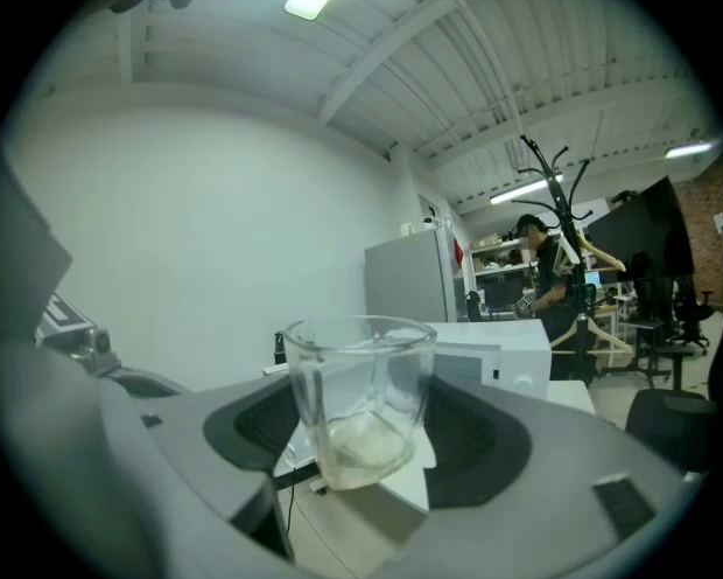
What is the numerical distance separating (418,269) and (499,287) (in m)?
2.49

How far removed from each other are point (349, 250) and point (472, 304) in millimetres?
2028

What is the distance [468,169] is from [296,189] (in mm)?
2570

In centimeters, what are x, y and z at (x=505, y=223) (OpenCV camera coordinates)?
(283.0, -129.1, 276.1)

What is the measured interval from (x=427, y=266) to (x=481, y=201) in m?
3.11

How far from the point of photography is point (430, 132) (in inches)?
59.51

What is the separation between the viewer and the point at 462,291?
99.3 centimetres

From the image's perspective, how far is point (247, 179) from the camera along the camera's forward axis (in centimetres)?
81.1

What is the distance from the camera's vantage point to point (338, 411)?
0.06m

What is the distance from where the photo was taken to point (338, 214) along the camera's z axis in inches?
47.00

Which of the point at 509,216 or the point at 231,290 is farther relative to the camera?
the point at 509,216

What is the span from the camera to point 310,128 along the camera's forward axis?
3.662 feet

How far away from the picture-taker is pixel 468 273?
9.547 ft

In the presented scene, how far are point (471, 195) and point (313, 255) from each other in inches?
132.33

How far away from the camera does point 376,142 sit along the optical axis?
1.67 meters

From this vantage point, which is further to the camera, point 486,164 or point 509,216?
point 509,216

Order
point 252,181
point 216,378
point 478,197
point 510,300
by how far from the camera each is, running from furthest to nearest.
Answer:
point 478,197
point 510,300
point 252,181
point 216,378

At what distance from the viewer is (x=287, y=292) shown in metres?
0.91

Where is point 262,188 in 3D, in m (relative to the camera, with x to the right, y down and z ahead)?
(-0.575, -0.584, 0.866)

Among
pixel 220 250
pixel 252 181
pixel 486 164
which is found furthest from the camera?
pixel 486 164

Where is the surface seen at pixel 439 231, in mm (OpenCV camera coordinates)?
(402, -300, 845)

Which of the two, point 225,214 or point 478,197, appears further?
point 478,197

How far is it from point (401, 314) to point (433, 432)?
948 millimetres
